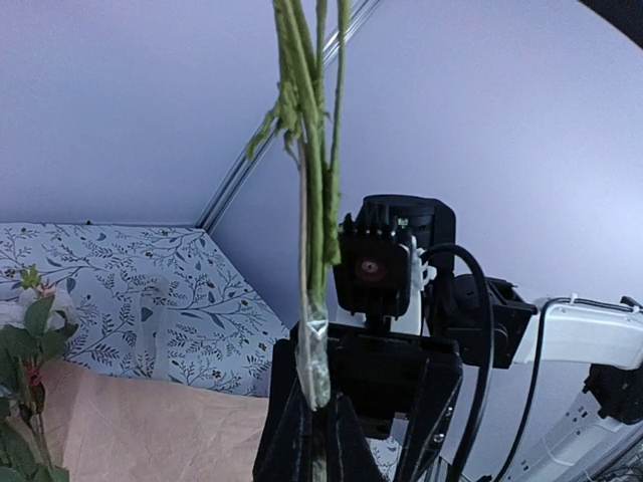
What distance is pixel x=492, y=109 from the camera at? (in mm) Number only. 545
Please report the distance between the lens and pixel x=78, y=43. (in mm) Number only. 307
Is it the case that pixel x=189, y=228 is closer to the camera than pixel x=355, y=368? No.
